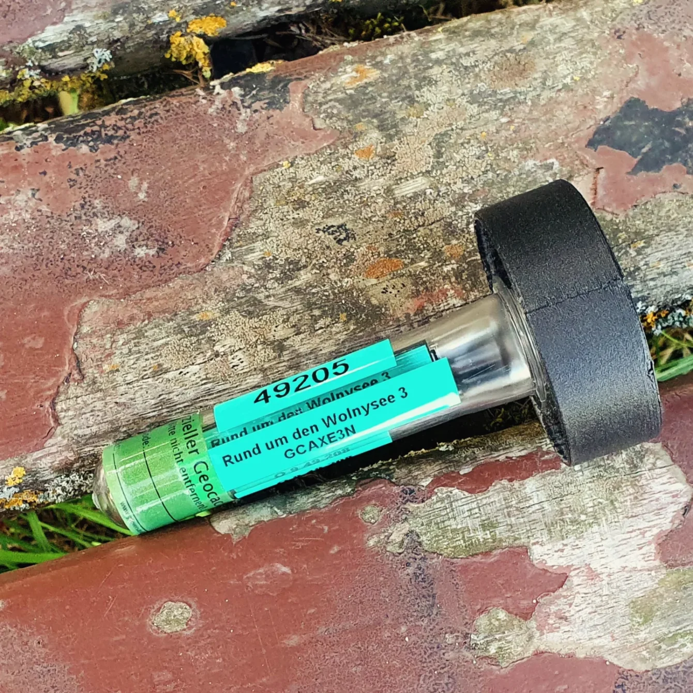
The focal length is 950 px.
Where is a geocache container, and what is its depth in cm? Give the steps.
Location: (426, 375)
Opposite edges: (98, 500), (630, 297)
Apparent size = √((630 - 98)² + (500 - 297)²) = 569 px
Physical size ≈ 13.1 cm
Depth = focal length × physical size / apparent size = 950 × 13.1 / 569 = 21.9 cm
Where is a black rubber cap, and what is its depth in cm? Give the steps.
Location: (575, 319)
Opposite edges: (527, 193), (623, 448)
Apparent size = √((623 - 527)² + (448 - 193)²) = 272 px
Physical size ≈ 5.6 cm
Depth = focal length × physical size / apparent size = 950 × 5.6 / 272 = 19.6 cm
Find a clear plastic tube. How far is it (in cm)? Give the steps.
Location: (450, 340)
Opposite edges: (97, 502), (530, 340)
Apparent size = √((530 - 97)² + (502 - 340)²) = 462 px
Physical size ≈ 10.9 cm
Depth = focal length × physical size / apparent size = 950 × 10.9 / 462 = 22.4 cm
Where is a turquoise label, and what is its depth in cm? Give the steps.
Location: (333, 429)
Opposite edges: (219, 477), (454, 379)
Apparent size = √((454 - 219)² + (477 - 379)²) = 255 px
Physical size ≈ 5.8 cm
Depth = focal length × physical size / apparent size = 950 × 5.8 / 255 = 21.6 cm
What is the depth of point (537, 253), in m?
0.196
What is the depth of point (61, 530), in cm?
25.3
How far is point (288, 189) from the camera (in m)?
0.239
